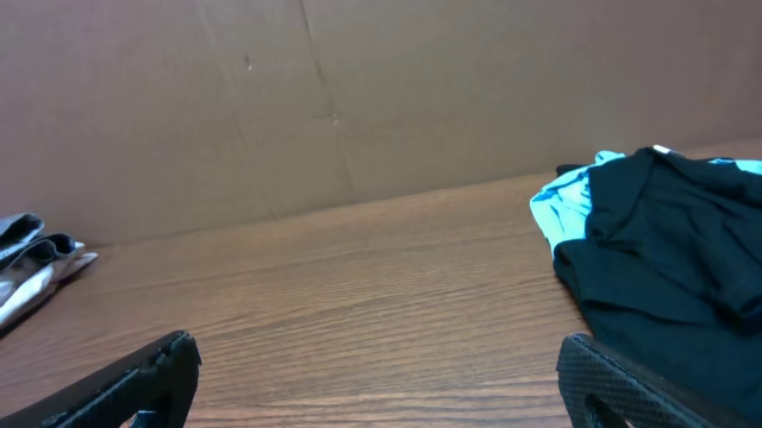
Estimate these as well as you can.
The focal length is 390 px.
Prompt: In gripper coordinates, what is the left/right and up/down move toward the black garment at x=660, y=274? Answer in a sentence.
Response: To line the gripper up with the black garment at x=660, y=274 in its own frame, it should move 230 millimeters to the right and 105 millimeters down.

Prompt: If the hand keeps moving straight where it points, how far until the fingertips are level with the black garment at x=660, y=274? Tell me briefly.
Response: 194 millimeters ahead.

